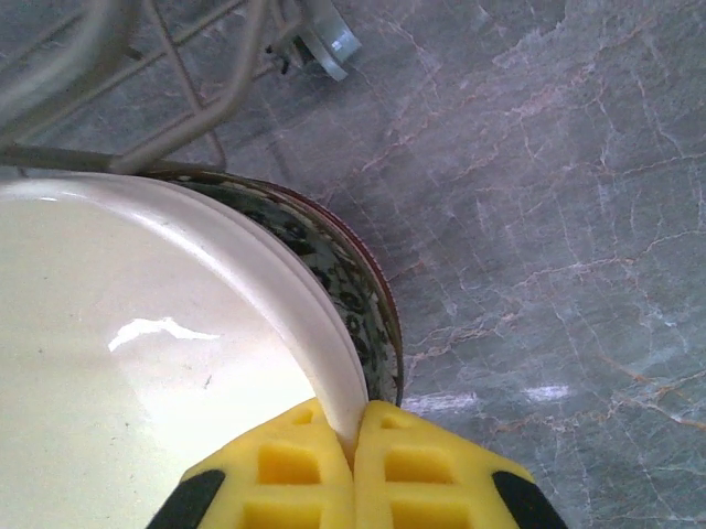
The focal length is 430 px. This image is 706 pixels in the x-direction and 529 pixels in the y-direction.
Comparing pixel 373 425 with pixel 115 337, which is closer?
pixel 373 425

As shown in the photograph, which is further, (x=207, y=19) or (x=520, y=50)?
(x=207, y=19)

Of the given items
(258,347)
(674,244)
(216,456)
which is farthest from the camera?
(674,244)

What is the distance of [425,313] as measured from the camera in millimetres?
192

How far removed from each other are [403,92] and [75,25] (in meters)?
0.16

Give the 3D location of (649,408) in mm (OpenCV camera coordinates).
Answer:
(123, 62, 180)

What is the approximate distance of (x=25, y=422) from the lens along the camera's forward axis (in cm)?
11.6

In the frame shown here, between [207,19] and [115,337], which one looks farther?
[207,19]

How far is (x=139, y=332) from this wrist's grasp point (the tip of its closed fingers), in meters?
0.07

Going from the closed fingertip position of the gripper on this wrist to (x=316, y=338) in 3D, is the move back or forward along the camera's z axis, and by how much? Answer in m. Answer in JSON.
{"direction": "back", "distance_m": 0.020}

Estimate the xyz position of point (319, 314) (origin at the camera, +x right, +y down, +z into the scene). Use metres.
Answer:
(-0.007, 0.010, 0.079)

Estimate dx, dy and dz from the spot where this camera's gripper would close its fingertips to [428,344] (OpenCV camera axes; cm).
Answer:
(3.2, 0.2, 10.1)

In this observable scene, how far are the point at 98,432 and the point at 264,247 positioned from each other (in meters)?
0.09

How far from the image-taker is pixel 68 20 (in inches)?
8.08

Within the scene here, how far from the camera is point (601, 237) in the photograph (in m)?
0.17

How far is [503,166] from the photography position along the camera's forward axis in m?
0.18

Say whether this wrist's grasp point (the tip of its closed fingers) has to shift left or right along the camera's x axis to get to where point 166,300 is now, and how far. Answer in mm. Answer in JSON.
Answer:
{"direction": "left", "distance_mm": 50}

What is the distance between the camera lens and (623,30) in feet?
0.53

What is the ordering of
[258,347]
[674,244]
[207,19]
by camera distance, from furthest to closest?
1. [207,19]
2. [674,244]
3. [258,347]

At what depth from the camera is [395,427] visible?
0.08 m

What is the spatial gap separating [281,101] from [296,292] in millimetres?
140

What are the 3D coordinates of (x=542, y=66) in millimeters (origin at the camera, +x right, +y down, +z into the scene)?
(73, -77, 169)

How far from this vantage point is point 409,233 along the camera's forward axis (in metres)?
0.19

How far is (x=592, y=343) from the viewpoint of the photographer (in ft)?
0.59

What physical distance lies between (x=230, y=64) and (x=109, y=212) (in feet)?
0.49

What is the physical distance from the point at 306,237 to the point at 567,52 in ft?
0.44

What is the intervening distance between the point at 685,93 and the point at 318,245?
0.508 ft
